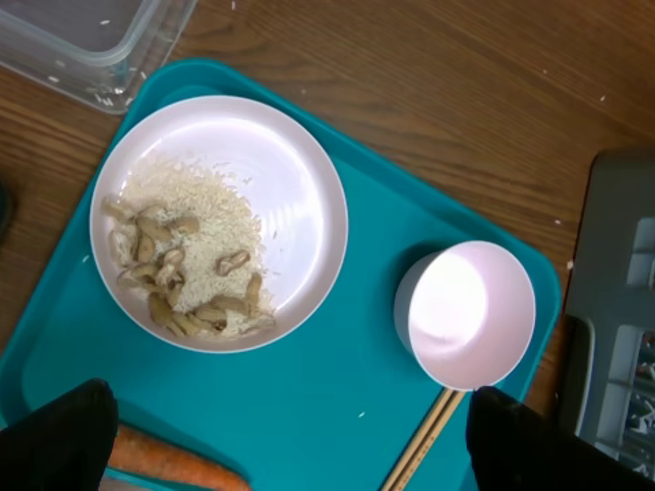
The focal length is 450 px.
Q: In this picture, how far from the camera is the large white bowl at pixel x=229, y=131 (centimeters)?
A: It's 33 cm away.
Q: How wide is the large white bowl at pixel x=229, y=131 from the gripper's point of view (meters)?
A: About 0.19 m.
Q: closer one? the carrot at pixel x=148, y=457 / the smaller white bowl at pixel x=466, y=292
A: The closer one is the carrot.
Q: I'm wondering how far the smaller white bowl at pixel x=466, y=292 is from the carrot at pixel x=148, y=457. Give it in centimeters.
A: approx 29 cm
